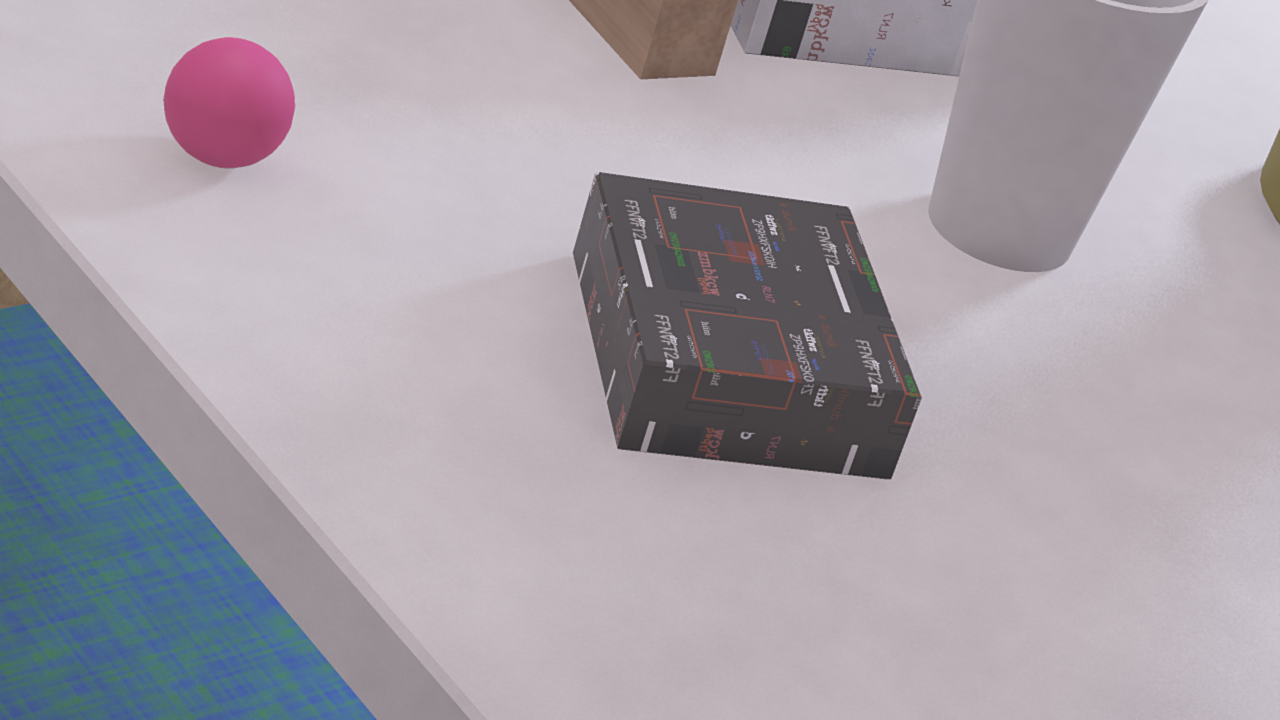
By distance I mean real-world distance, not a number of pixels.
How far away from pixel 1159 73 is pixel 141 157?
294 mm

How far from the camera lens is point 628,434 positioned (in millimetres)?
717

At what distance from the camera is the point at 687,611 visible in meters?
0.673

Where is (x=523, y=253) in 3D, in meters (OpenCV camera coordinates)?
(-0.033, -0.030, 0.787)

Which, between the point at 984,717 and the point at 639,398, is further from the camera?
the point at 639,398

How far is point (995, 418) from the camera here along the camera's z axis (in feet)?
2.552

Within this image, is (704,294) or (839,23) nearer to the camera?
(704,294)

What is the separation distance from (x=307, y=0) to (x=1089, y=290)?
0.854ft

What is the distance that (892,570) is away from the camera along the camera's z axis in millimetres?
707

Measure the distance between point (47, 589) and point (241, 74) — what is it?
2.883 feet

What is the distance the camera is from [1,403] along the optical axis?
1.713 m

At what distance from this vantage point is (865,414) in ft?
2.378

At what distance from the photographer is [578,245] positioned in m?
0.786

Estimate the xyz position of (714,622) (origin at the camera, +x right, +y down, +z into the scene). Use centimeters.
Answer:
(1.8, 6.3, 67.2)

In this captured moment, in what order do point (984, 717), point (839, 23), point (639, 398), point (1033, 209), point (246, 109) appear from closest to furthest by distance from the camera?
point (984, 717), point (639, 398), point (246, 109), point (1033, 209), point (839, 23)

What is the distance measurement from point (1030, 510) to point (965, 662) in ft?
0.244

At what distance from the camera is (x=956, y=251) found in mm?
850
